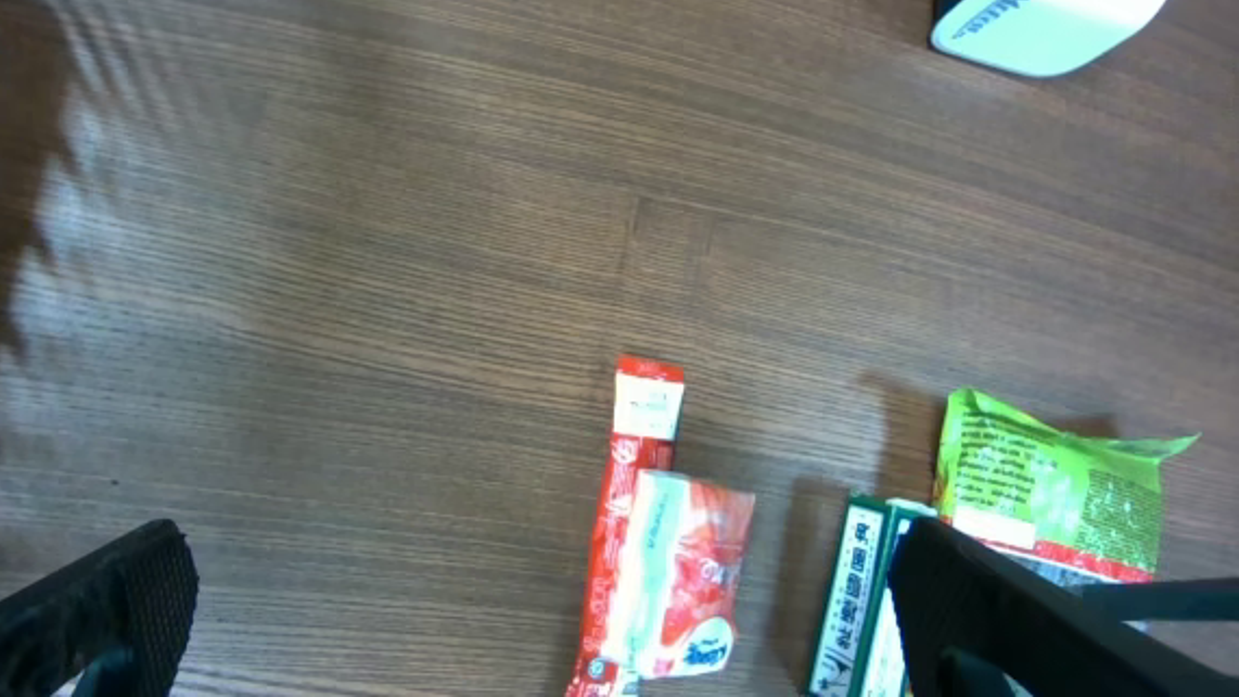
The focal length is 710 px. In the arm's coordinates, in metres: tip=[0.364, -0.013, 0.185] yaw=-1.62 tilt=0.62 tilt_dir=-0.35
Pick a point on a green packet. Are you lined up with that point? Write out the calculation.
Green packet: at (1044, 489)
Going straight down, the gripper lands at: (440, 451)
Offset right in the picture ≈ 0.271 m
Offset up in the picture ≈ -0.017 m
Picture right, in the arm's axes = (cos(yaw), sin(yaw)) = (cos(-1.62), sin(-1.62)) = (-0.049, -0.999)
Picture up, in the arm's axes = (-sin(yaw), cos(yaw)) = (0.999, -0.049)
Move = offset right × picture right + offset up × picture up = 0.271 × (-0.049, -0.999) + (-0.017) × (0.999, -0.049) = (-0.030, -0.270) m
Goal = tip + move = (0.364, -0.013) + (-0.030, -0.270) = (0.334, -0.283) m
Length of the move = √((-0.030)² + (-0.270)²) = 0.272 m
Lined up (within 0.02 m)? 0.272 ≥ 0.02, so no
